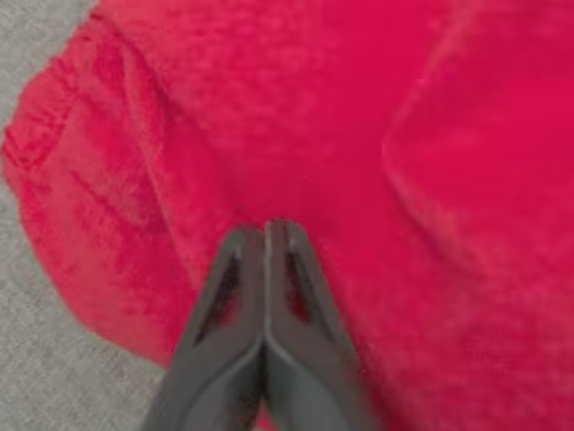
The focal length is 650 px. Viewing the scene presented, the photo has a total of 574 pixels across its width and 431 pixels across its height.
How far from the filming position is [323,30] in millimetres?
96

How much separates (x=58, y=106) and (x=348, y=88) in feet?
0.179

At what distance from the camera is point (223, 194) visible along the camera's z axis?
0.100 meters

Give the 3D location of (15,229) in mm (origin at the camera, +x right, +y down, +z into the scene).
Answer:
(-64, 4, 150)

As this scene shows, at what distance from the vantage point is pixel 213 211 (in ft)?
0.325

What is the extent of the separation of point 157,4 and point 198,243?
38 millimetres

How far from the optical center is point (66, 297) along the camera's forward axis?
118mm

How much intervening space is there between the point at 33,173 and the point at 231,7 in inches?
1.96

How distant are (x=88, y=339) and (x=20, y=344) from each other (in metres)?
0.016

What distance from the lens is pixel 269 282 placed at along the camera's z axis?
0.274ft

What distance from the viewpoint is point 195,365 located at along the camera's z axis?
7.3 cm

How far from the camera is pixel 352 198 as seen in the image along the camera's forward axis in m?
0.100

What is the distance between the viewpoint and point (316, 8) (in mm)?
96

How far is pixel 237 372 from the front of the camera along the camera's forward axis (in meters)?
0.073

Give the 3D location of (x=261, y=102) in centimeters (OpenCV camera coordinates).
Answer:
(-0.4, -1.7, 9.8)

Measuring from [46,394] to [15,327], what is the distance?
0.056ft

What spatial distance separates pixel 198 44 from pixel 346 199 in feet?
0.107

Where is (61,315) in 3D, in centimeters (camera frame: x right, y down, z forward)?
(-4.8, 2.1, 14.0)
